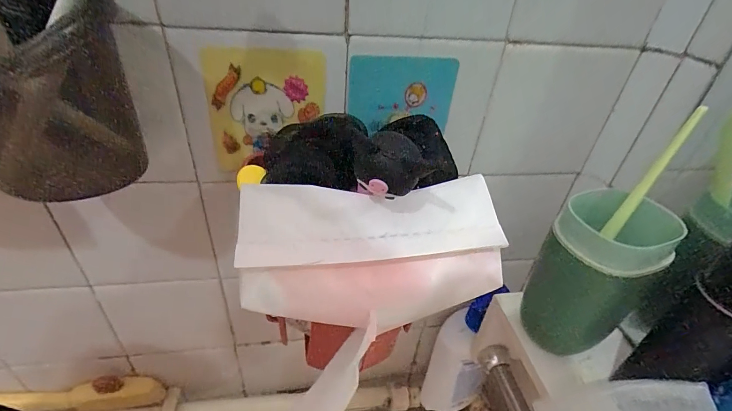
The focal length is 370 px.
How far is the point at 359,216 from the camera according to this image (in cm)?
14.3

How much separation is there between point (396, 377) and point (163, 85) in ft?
1.48

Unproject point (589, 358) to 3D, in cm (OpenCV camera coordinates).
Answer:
(17.0, 11.7, 28.3)

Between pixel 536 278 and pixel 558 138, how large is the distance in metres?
0.12

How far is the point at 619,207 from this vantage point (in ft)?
0.83

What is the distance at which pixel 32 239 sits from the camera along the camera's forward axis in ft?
0.95

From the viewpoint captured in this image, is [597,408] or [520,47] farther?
[520,47]

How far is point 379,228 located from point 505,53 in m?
0.19

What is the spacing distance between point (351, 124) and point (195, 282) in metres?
0.22

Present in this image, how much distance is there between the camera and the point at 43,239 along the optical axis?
0.29 metres

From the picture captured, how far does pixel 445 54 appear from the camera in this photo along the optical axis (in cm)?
25.6

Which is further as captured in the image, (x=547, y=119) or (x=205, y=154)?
(x=547, y=119)

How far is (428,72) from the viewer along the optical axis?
0.857ft

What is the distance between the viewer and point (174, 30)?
214mm

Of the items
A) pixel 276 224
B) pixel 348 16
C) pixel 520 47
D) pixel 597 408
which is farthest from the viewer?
pixel 520 47

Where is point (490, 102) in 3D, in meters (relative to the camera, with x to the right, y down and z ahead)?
(0.095, -0.079, 0.283)

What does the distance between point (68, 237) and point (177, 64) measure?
0.580 ft

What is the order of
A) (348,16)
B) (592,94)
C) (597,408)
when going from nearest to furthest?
1. (348,16)
2. (597,408)
3. (592,94)

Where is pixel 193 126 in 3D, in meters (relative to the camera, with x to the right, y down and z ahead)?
(-0.116, -0.053, 0.251)

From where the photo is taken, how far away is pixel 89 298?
33.8 centimetres

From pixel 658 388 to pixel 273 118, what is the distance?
0.957 ft

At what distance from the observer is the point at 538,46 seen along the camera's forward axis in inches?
10.46

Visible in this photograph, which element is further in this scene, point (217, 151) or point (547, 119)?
point (547, 119)
